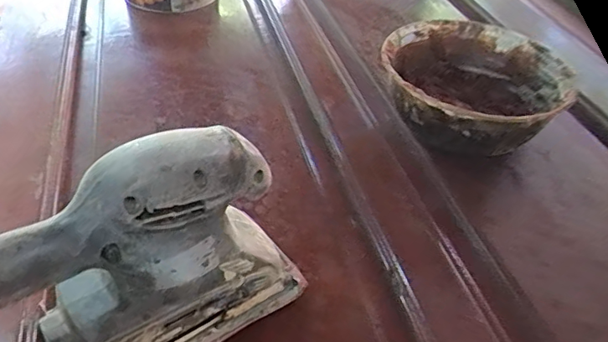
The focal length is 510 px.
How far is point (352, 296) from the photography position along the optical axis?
1.397 ft

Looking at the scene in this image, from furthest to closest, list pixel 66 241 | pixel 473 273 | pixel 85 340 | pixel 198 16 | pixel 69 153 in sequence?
1. pixel 198 16
2. pixel 69 153
3. pixel 473 273
4. pixel 85 340
5. pixel 66 241

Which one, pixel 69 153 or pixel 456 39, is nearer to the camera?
pixel 69 153

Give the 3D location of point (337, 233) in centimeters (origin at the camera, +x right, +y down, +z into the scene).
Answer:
(3.1, 5.8, 48.2)

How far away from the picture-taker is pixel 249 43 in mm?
767

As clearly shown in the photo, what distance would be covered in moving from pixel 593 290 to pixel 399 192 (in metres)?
0.196

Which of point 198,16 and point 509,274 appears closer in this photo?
point 509,274

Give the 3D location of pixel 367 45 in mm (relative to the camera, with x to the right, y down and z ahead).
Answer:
(92, -183, 751)

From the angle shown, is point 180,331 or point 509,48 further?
point 509,48

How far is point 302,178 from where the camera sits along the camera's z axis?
1.754ft

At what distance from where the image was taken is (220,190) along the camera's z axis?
32.2 cm

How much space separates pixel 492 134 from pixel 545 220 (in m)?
0.100

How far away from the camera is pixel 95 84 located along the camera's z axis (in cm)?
64.8

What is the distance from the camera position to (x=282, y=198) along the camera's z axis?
1.663 ft

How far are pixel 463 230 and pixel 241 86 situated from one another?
0.320 m

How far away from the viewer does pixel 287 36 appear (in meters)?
0.766

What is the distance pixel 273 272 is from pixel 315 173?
0.179 metres

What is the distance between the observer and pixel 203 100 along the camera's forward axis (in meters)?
0.616

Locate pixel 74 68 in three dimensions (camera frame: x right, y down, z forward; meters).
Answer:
(-0.300, -0.135, 0.674)

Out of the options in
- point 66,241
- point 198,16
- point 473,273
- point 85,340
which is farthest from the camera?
point 198,16

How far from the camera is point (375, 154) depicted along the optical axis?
0.597m

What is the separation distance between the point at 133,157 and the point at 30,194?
237mm

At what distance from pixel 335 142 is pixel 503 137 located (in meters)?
0.179
